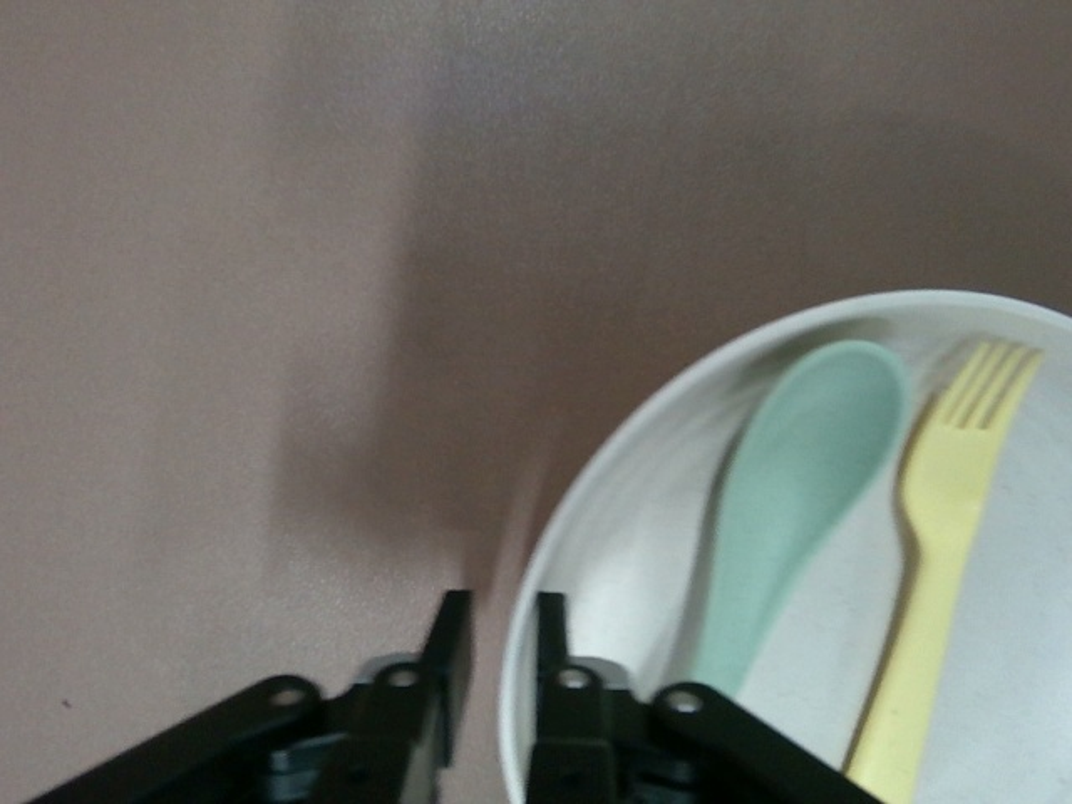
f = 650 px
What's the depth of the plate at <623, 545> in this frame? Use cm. 16.0 centimeters
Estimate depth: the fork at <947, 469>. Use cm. 15.8 centimeters
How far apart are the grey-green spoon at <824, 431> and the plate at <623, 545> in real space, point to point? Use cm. 5.6 centimeters
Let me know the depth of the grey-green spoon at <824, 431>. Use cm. 15.6 centimeters
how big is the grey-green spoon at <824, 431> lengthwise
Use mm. 80 millimeters
